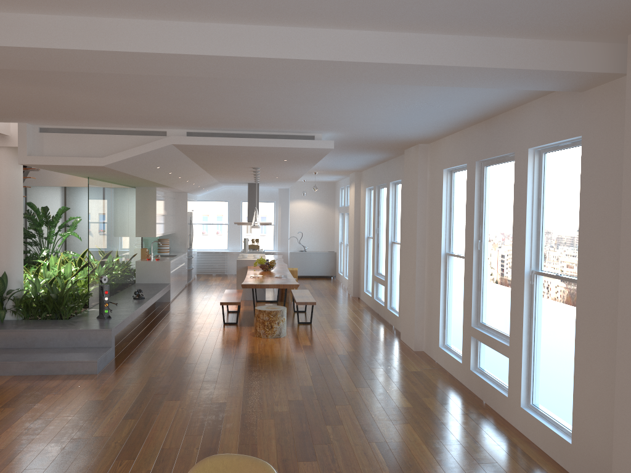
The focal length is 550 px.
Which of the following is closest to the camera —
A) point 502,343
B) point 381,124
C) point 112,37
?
point 112,37

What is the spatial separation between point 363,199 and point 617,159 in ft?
26.6

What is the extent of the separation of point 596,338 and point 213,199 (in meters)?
13.3

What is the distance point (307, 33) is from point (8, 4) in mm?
1521

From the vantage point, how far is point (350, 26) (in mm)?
2973

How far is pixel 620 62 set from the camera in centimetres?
321

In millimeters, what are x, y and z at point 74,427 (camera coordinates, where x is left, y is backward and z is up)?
(1978, -4480, -1564)

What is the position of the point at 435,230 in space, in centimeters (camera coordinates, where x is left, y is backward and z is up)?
(-148, -673, 8)

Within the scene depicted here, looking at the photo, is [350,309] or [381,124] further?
[350,309]

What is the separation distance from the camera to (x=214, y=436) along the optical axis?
4.32 m

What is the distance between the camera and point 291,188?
15542 millimetres

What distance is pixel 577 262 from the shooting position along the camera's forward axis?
3.73m

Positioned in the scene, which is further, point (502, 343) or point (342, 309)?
point (342, 309)

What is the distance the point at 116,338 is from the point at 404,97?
5444 mm

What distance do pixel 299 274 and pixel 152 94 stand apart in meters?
11.1

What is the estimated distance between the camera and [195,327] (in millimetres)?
8474

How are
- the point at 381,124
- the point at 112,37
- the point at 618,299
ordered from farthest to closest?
the point at 381,124, the point at 618,299, the point at 112,37

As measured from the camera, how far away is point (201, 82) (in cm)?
393

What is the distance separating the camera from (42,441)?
418cm

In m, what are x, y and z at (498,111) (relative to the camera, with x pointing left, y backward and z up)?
(-1.62, -4.84, 1.11)

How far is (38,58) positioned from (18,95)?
1653 mm

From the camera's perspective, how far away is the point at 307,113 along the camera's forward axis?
5.06 metres

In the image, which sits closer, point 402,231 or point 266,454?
point 266,454
